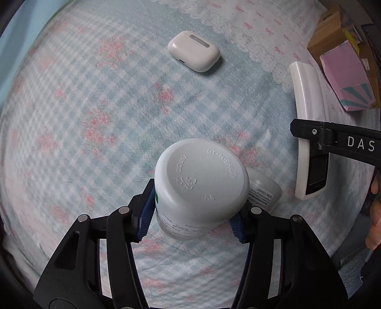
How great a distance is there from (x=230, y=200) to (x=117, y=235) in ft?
0.195

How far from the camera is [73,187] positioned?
0.147 meters

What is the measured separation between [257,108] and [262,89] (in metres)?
0.030

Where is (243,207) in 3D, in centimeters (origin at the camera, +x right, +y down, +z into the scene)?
(3.3, 4.0, 8.2)

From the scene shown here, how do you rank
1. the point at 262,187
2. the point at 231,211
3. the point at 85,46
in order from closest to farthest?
the point at 231,211 → the point at 262,187 → the point at 85,46

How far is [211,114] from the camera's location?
0.521ft

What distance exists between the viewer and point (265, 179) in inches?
4.68

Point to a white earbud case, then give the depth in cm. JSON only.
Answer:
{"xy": [194, 51], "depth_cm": 13.8}

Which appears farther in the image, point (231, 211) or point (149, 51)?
point (149, 51)

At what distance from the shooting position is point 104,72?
14.6cm

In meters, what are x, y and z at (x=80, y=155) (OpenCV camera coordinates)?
(-0.139, 0.013, 0.147)

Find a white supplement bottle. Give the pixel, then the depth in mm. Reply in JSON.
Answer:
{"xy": [200, 180], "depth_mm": 72}

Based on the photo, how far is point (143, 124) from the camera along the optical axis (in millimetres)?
153

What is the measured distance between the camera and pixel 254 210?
7.7cm

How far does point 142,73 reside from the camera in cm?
15.0

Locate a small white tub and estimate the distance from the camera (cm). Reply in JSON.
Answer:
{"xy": [263, 190], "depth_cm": 11.4}

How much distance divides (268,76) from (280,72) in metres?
0.028

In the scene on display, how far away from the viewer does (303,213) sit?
0.549ft

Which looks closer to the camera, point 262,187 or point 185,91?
point 262,187

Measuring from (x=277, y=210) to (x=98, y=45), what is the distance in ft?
1.147
